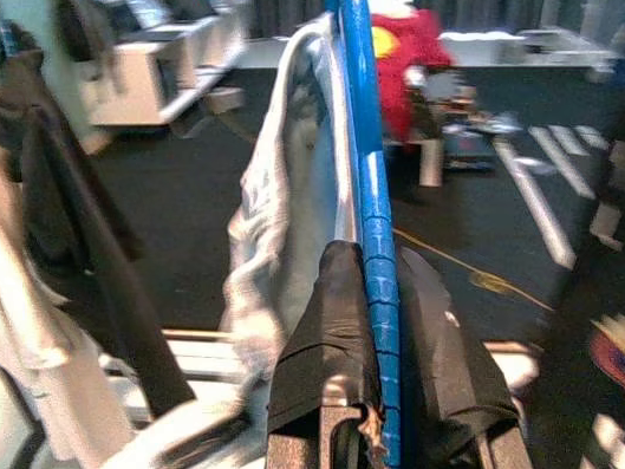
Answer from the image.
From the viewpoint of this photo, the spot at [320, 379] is 0.06 meters away.
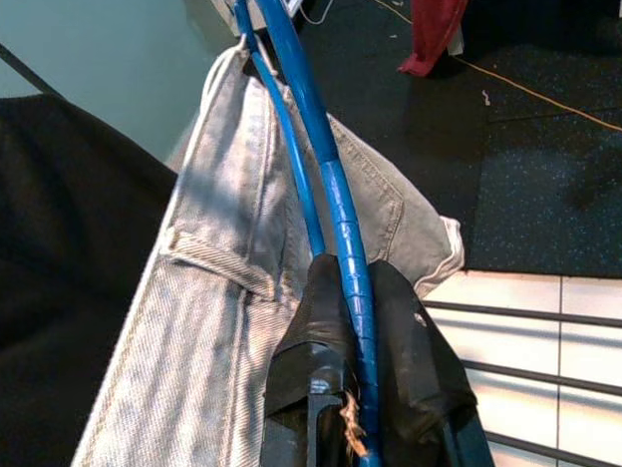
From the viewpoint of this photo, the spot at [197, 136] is 0.19 meters away.
